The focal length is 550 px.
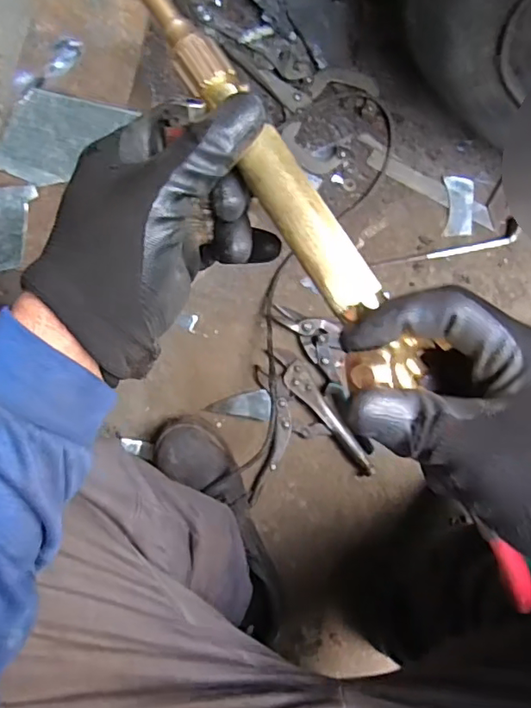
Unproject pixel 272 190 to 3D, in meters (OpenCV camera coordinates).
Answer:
(0.004, -0.082, 0.274)

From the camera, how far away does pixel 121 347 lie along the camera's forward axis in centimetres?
27.9

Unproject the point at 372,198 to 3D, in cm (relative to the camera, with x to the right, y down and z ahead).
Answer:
(15.8, -22.8, 80.5)

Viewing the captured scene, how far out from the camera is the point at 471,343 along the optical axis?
24.2 centimetres

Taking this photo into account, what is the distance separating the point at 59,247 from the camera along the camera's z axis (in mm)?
260

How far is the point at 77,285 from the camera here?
252 mm

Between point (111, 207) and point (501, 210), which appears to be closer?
point (111, 207)

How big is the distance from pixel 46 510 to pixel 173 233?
0.148 metres

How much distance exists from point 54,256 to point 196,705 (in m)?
0.286

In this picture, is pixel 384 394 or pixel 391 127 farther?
pixel 391 127

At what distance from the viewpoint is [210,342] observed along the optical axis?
799mm

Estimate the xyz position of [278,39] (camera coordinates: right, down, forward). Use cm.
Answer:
(2.0, -47.7, 82.2)

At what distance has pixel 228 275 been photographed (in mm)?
796

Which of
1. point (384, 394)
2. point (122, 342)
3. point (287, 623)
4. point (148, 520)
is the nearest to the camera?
point (384, 394)

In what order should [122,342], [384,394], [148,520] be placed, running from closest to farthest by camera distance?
1. [384,394]
2. [122,342]
3. [148,520]

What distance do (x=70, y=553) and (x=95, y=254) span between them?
0.675ft

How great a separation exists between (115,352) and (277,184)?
0.116 meters

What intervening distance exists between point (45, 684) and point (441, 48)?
62.1 centimetres

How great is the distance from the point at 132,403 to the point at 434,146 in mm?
579

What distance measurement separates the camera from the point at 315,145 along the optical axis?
80.9 cm

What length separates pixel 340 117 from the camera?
825 mm

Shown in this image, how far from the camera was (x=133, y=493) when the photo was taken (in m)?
0.416

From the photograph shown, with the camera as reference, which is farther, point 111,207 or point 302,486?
point 302,486
